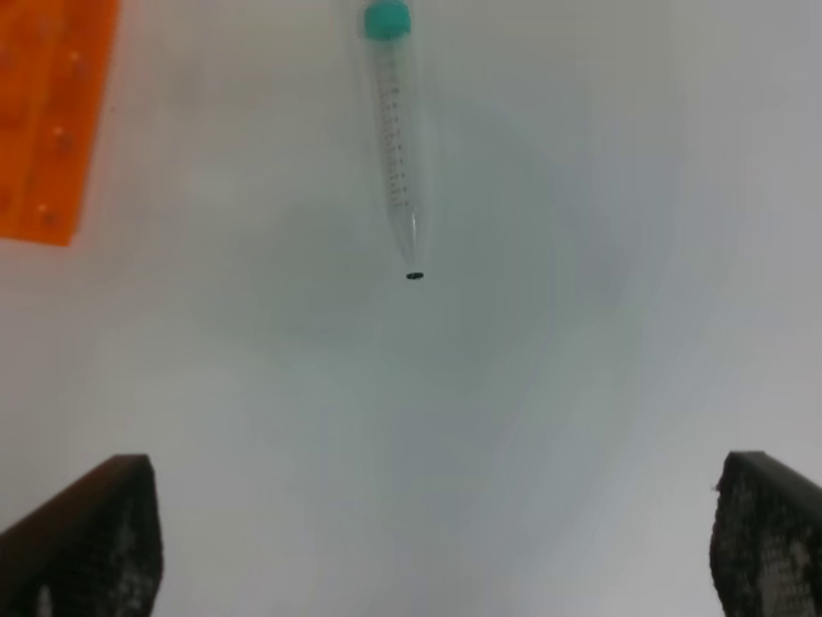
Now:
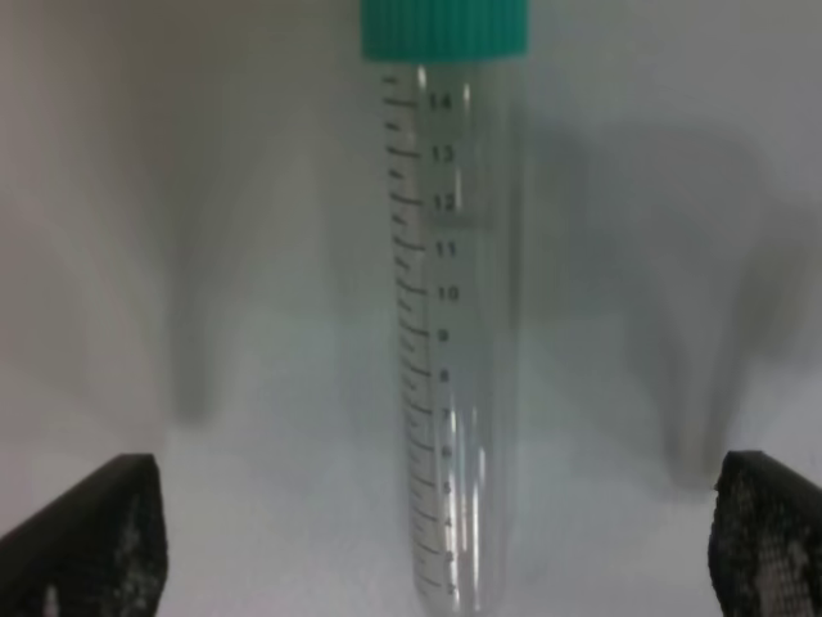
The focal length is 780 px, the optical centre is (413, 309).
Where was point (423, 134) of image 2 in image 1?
[383, 77]
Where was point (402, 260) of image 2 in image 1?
[379, 122]
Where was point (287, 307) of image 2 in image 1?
[338, 144]
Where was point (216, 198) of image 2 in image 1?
[311, 106]
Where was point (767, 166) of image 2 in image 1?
[500, 76]
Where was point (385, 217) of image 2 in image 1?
[372, 107]
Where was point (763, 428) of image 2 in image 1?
[521, 172]
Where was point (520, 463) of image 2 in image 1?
[432, 198]
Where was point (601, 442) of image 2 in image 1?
[462, 185]
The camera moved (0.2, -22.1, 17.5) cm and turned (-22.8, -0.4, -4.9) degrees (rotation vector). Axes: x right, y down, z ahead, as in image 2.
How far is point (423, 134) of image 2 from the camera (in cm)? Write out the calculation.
Match in image 1: (383, 77)
Lens distortion: small
With the camera's turn undone = (383, 77) rotated by (22.8, 0.4, 4.9) degrees = (422, -333)
Disparity in y = -333 - 134 = -467 px
Pixels from centre = -333 - 309 = -642 px
Depth = (focal length × move down - pixels from centre × move ahead) / disparity = (780 × (-22.1) - (-642) × 17.5) / (-467) = (-17238 - (-11235)) / (-467) = -6003 / (-467) = 12.9 cm
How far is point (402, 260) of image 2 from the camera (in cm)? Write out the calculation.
Match in image 1: (379, 122)
Lens distortion: small
With the camera's turn undone = (379, 122) rotated by (22.8, 0.4, 4.9) degrees = (413, -266)
Disparity in y = -266 - 260 = -526 px
Pixels from centre = -266 - 309 = -575 px
Depth = (focal length × move down - pixels from centre × move ahead) / disparity = (780 × (-22.1) - (-575) × 17.5) / (-526) = (-17238 - (-10062.5)) / (-526) = -7175.5 / (-526) = 13.6 cm
